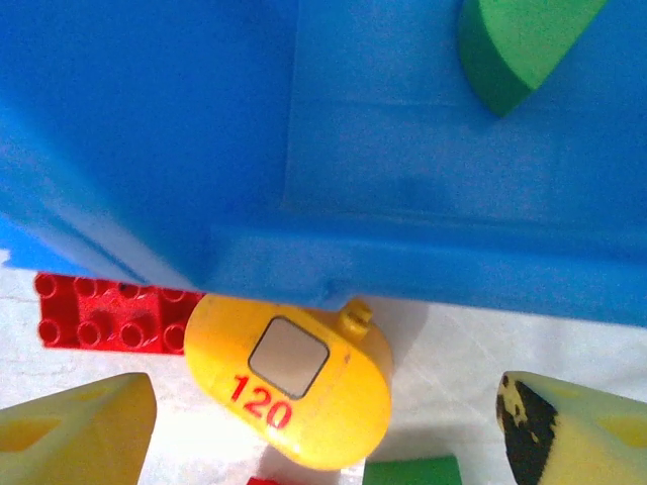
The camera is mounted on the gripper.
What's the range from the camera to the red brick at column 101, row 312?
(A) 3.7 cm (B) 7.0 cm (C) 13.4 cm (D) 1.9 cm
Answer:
C
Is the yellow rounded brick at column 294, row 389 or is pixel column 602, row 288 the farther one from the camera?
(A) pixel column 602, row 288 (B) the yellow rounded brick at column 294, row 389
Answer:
B
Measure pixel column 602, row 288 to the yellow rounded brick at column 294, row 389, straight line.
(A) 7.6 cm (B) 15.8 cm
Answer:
A
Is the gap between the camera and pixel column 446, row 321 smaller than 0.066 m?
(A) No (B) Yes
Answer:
A
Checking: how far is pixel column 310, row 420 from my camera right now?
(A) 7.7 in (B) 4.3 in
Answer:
B
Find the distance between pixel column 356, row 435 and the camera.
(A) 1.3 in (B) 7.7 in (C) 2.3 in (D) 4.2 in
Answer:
D
